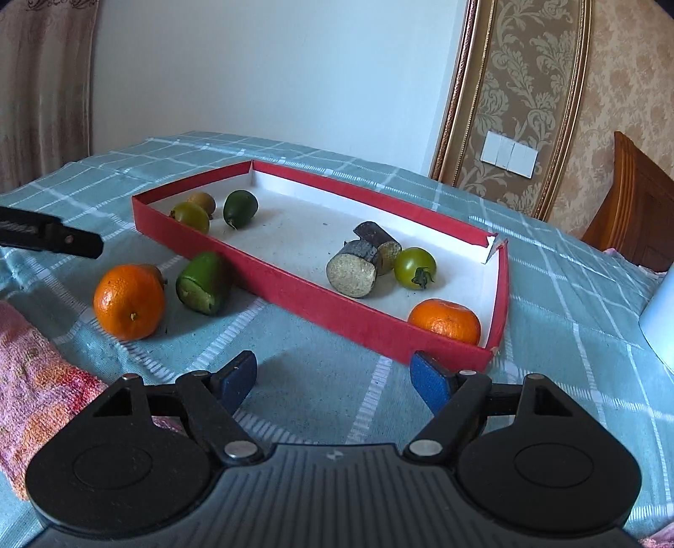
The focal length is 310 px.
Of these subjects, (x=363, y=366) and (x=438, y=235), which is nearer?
(x=363, y=366)

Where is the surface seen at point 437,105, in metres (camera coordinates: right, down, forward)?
(0.293, -0.501, 0.764)

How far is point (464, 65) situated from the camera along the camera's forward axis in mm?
611

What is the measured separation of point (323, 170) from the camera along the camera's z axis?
49.5 cm

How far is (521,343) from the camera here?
0.707 feet

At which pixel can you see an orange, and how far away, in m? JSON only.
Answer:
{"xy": [444, 320], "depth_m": 0.171}

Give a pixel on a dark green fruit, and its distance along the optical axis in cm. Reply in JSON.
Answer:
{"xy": [239, 207], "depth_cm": 27.5}

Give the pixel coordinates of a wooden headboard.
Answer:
(632, 210)

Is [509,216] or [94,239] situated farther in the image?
[509,216]

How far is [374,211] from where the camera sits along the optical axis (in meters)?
0.340

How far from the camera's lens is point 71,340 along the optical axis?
0.143 m

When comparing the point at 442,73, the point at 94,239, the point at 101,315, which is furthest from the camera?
the point at 442,73

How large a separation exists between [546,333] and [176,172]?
1.661 ft

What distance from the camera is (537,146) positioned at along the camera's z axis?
704 mm

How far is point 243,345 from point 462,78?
0.811 metres

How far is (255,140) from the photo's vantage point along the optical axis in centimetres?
66.4

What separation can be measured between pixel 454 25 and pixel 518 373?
35.82 inches

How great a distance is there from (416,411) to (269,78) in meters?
0.927

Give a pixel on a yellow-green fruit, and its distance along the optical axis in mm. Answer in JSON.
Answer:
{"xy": [192, 216], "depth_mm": 235}

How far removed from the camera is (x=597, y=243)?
77.2 cm

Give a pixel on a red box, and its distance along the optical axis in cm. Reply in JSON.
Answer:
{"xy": [294, 290], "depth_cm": 18.7}

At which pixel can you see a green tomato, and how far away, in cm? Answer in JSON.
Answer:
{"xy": [415, 267], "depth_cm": 23.2}

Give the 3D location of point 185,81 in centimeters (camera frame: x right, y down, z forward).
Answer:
(-46.9, -63.2, 76.8)
